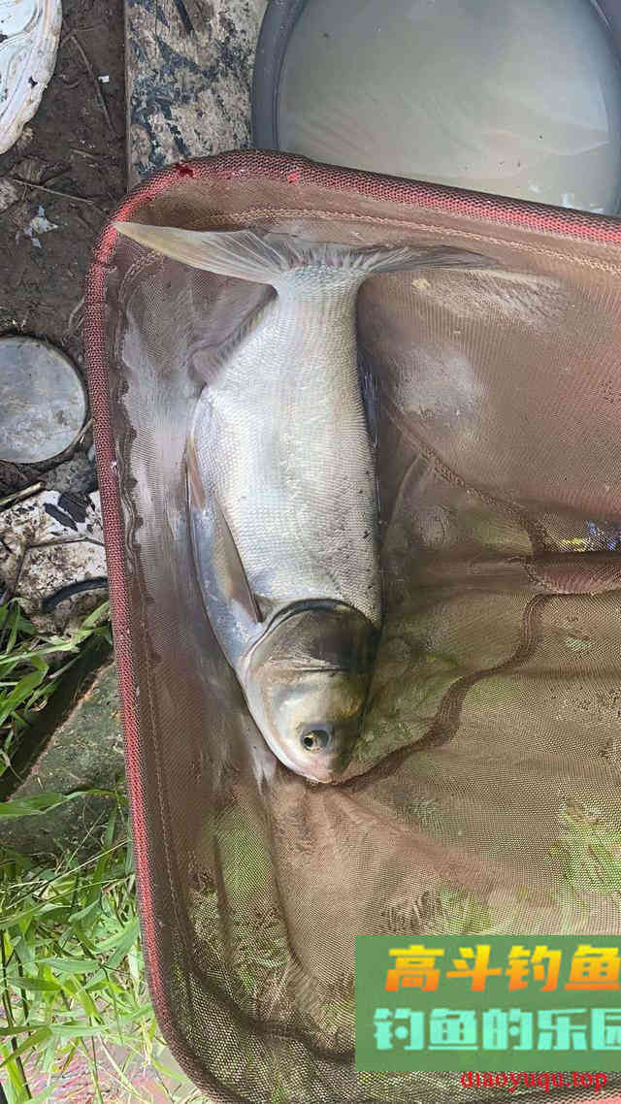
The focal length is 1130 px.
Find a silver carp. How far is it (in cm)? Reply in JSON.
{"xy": [288, 484], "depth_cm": 109.7}
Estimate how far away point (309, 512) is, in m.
1.107
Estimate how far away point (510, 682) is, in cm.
114.2
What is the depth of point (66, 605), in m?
1.432
